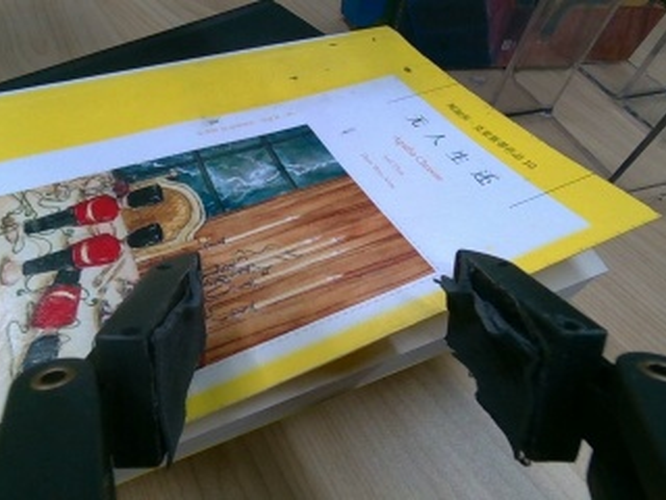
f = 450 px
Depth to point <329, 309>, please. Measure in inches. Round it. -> 5 inches
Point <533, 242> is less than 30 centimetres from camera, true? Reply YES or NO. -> YES
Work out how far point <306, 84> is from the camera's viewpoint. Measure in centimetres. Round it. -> 18 centimetres
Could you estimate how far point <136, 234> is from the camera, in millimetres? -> 127 millimetres
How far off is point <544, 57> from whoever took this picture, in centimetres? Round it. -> 25 centimetres
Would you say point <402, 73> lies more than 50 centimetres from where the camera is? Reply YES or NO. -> NO
